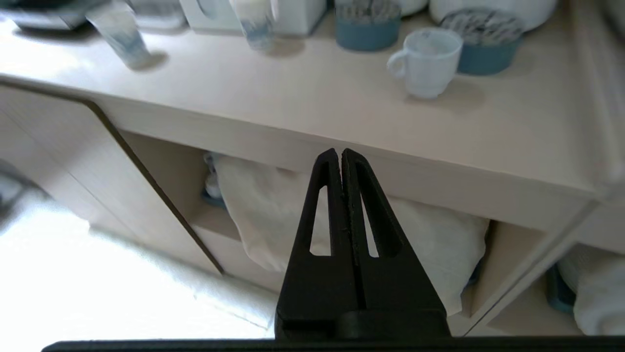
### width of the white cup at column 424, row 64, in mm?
81

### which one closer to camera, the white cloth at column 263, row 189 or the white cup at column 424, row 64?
white cup

